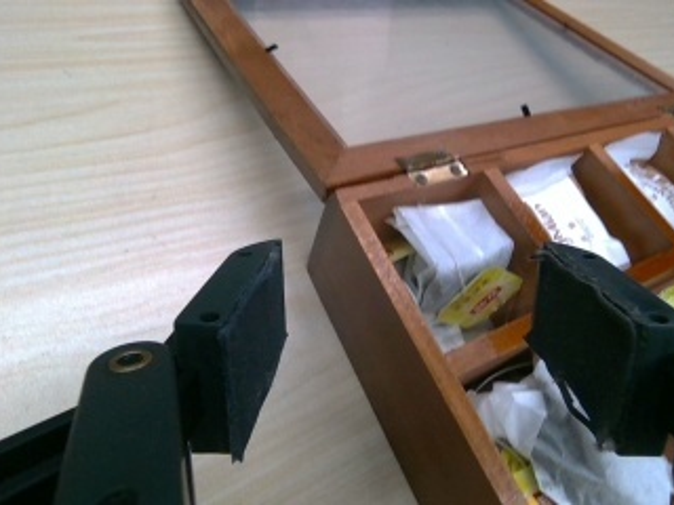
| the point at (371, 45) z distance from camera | 11.4 inches |
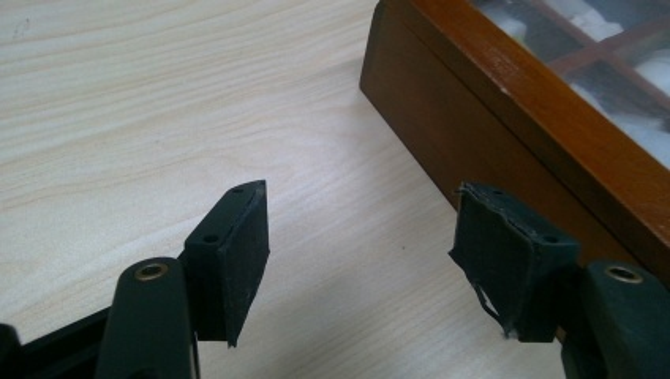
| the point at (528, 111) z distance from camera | 4.1 inches |
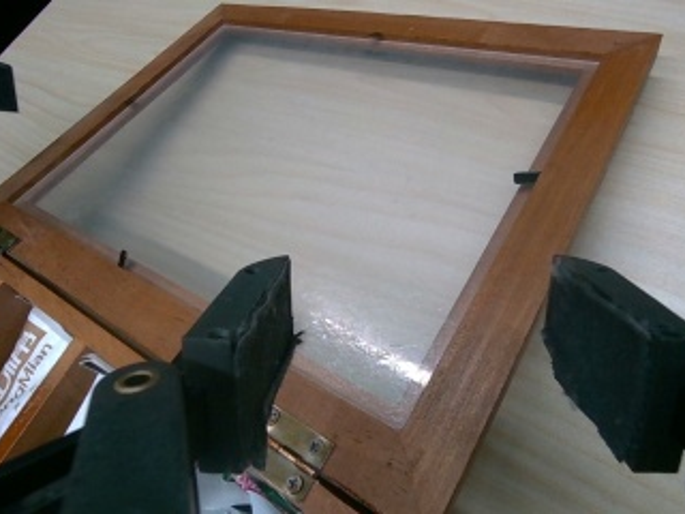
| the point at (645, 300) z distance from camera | 2.8 inches |
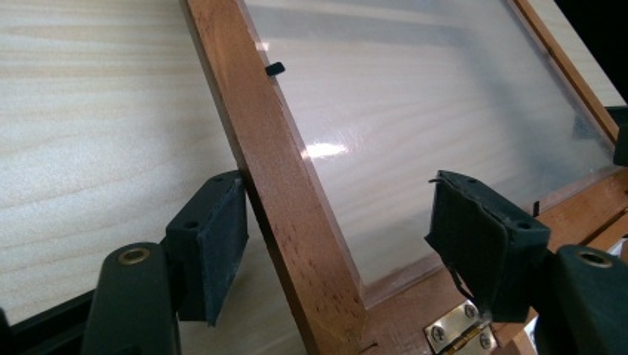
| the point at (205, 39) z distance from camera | 3.8 inches |
